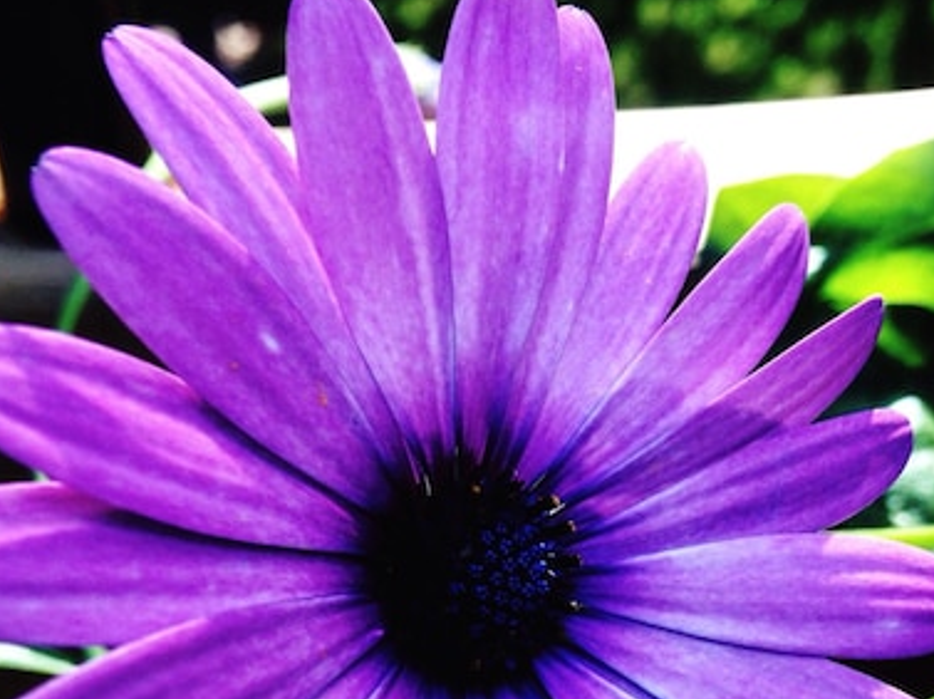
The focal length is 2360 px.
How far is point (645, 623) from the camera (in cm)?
14.4
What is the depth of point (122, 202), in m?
0.119
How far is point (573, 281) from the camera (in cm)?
13.9
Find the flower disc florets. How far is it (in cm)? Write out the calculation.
Pixel: (471, 573)
Opposite edges: (459, 454), (479, 687)
Span in the image = √((479 − 459)² + (687 − 454)²) = 234 px
Actual span ≈ 1.4 cm
Distance = focal length × actual span ÷ span in the image = 2360 × 1.4 ÷ 234 = 14.1 cm
